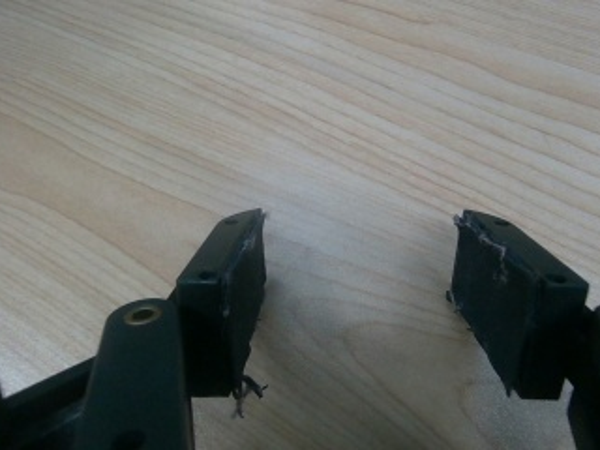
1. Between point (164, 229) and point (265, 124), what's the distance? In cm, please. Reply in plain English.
Point (265, 124) lies at a distance from point (164, 229) of about 4.9 cm.
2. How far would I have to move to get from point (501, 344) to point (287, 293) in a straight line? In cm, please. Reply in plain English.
The 3D distance between point (501, 344) and point (287, 293) comes to 5.4 cm.
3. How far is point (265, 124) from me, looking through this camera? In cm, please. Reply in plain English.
From the lens, point (265, 124) is about 13.8 cm away.
